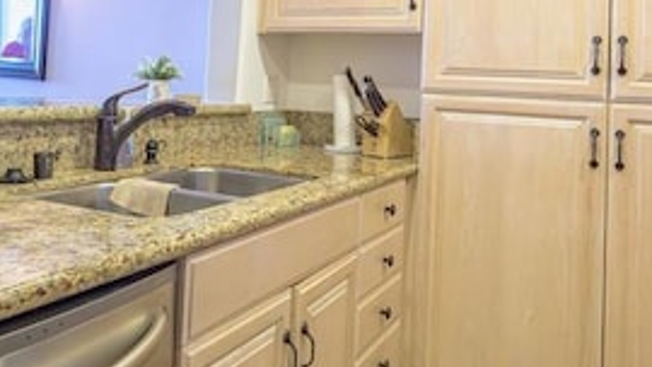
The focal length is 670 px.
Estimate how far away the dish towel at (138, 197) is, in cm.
158.0
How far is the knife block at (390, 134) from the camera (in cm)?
238.3
